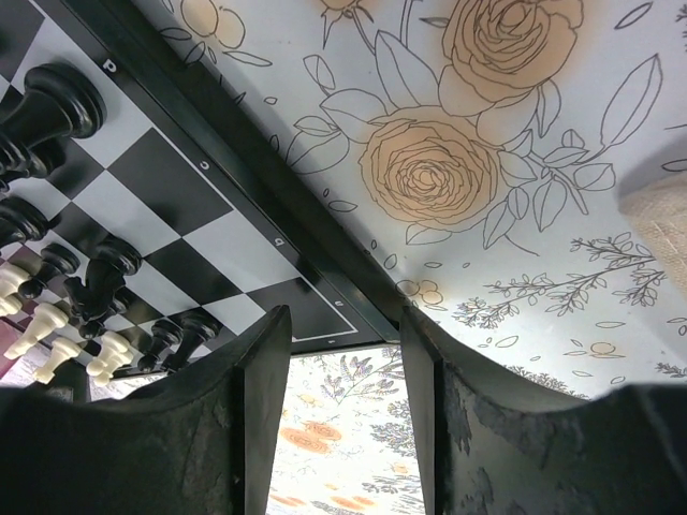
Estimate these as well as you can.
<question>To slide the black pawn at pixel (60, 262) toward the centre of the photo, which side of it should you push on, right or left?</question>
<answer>Left</answer>
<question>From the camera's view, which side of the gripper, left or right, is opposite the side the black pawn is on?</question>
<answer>Right</answer>
